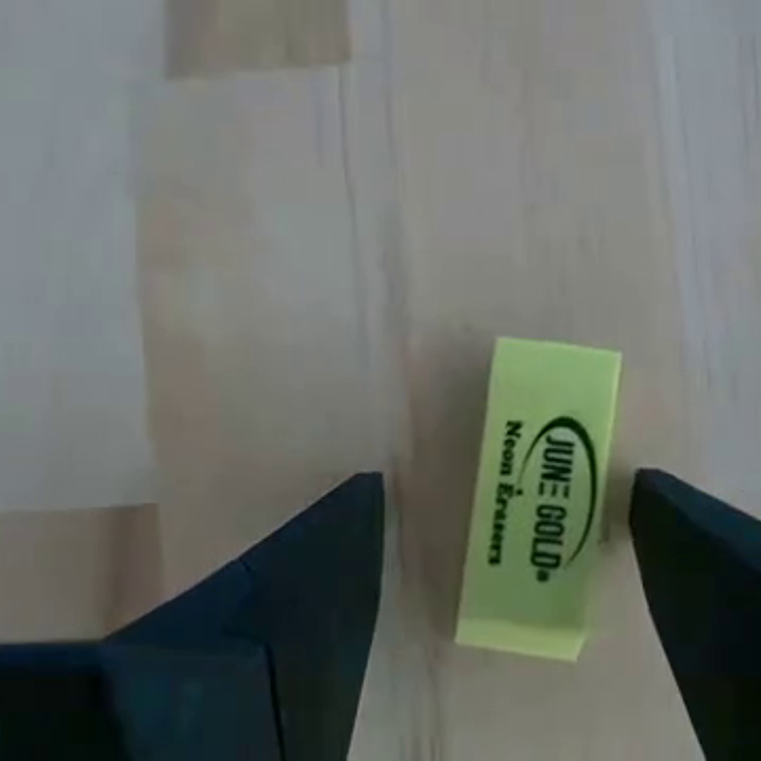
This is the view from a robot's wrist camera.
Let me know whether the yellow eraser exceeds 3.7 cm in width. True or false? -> false
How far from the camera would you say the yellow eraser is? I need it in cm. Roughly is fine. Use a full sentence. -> The distance between the lens and the yellow eraser is 10 cm.
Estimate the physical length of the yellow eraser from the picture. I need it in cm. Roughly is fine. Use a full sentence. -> Measured end to end, the yellow eraser is approximately 5 cm.
